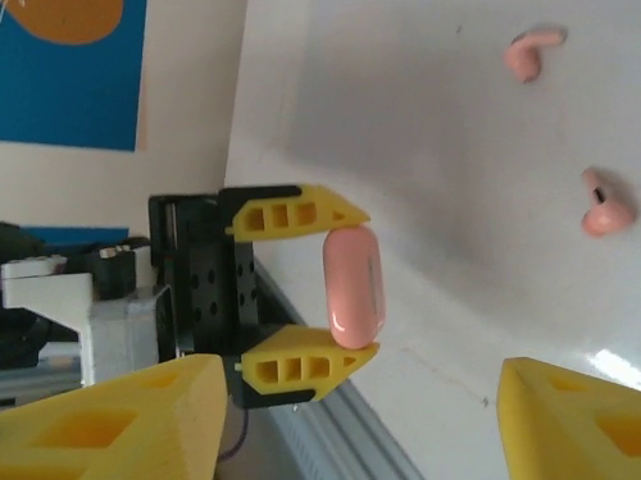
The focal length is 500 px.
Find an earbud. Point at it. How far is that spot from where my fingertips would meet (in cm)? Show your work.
Where the fingertips would meet: pixel (362, 378), depth ≈ 9.4 cm
Earbud: pixel (609, 216), depth ≈ 20.7 cm
Forward = object depth − fingertip depth = 20.7 − 9.4 = 11.3 cm
Right of the fingertips ≈ 10.5 cm
Down from the fingertips ≈ -2.6 cm
Total distance = √(forward² + right² + down²) = √(11.3² + 10.5² + (-2.6)²) = 15.6 cm
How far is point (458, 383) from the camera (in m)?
0.301
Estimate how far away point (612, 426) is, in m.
0.070
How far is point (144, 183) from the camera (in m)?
0.784
